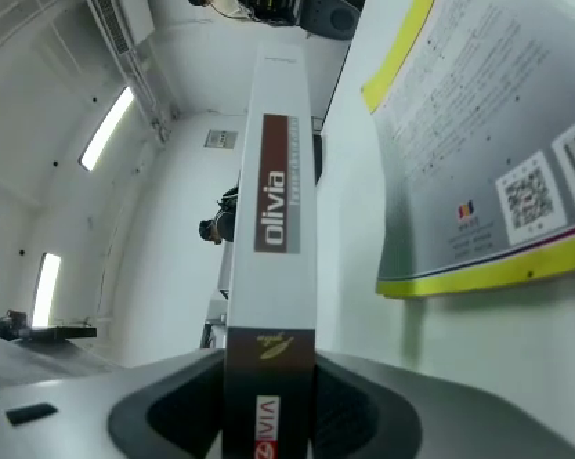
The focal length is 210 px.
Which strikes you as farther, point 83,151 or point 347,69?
point 83,151

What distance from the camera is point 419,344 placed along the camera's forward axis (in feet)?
0.467

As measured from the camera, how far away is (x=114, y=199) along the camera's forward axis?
99.03 inches

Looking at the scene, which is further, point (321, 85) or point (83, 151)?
point (321, 85)

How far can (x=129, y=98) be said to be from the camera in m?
1.934

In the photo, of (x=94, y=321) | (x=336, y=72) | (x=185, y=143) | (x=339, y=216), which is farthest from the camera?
(x=185, y=143)

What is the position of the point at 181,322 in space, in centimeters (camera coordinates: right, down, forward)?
(-146.3, 129.5, 249.8)

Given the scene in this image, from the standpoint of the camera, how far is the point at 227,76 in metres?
3.008

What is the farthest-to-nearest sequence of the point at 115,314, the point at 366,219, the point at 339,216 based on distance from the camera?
the point at 115,314
the point at 339,216
the point at 366,219

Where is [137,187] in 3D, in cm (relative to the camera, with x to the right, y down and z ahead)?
(-239.6, -73.3, 285.8)

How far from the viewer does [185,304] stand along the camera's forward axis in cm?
258.9

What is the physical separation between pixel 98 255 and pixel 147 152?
1834 mm

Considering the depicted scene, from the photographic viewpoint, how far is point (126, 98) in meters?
1.887

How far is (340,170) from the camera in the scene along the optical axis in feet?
1.413

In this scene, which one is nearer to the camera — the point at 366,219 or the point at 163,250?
the point at 366,219

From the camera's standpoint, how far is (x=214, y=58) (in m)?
2.697

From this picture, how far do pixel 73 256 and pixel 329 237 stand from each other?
3.093 meters

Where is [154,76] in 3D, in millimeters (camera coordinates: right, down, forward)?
(-2188, -2696, 2753)

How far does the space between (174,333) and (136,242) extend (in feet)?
5.042

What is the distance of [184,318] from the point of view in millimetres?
2525

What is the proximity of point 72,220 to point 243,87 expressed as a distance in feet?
10.873

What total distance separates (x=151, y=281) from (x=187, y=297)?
620 millimetres

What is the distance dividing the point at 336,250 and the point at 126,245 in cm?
348.6
